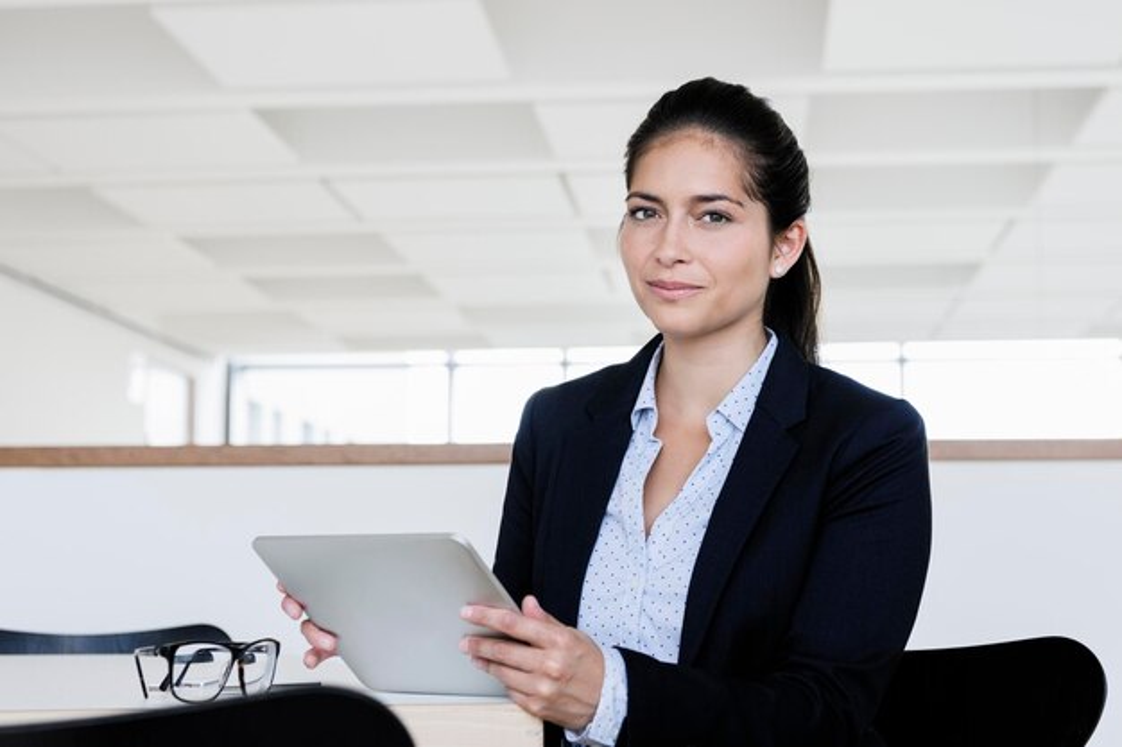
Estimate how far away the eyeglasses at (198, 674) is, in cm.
128.0
